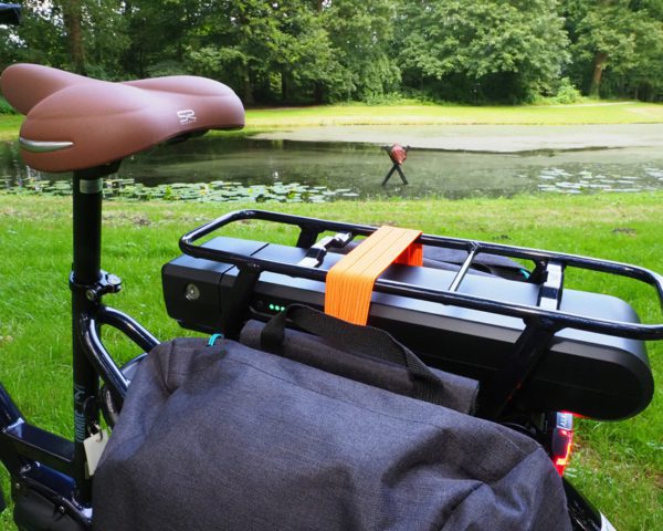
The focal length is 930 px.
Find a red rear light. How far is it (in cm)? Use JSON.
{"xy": [561, 440], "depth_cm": 86.9}
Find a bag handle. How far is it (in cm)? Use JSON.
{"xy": [356, 344], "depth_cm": 78.2}
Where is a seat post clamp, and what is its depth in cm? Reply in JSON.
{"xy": [97, 287], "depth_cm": 95.7}
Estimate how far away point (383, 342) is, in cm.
77.1
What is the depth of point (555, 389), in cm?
79.7
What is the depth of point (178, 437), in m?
0.760
